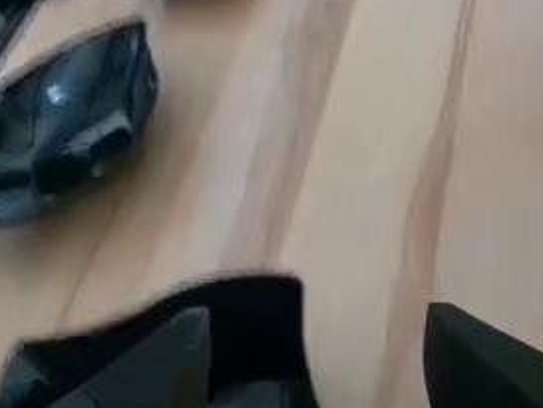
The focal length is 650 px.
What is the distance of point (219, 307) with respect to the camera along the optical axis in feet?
0.52

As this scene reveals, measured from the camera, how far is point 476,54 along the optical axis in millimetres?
227

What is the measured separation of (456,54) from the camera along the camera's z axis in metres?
0.23

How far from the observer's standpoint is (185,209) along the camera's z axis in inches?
9.04

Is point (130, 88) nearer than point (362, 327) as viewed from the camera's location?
No

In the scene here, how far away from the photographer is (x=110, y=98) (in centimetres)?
23.7

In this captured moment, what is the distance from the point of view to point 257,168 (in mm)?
231

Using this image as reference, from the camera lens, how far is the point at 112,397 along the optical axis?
70 millimetres

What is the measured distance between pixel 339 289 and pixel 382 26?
11.4cm

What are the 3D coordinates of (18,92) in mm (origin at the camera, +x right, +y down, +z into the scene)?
(-101, -45, 255)

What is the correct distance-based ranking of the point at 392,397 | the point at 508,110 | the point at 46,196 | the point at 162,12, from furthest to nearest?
the point at 162,12
the point at 46,196
the point at 508,110
the point at 392,397

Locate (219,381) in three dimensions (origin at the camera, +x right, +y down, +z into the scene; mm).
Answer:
(-13, 44, 158)

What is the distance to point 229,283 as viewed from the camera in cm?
15.7

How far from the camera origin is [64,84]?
0.801 ft

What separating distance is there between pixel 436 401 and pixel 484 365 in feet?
0.06

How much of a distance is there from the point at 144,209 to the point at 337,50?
96 mm

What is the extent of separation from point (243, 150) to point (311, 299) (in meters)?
0.07

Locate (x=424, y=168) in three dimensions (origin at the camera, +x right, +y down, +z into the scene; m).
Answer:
(0.048, -0.011, 0.207)

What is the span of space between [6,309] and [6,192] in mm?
43

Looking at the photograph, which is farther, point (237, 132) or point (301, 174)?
point (237, 132)

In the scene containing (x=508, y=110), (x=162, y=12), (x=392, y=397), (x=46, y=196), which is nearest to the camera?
(x=392, y=397)
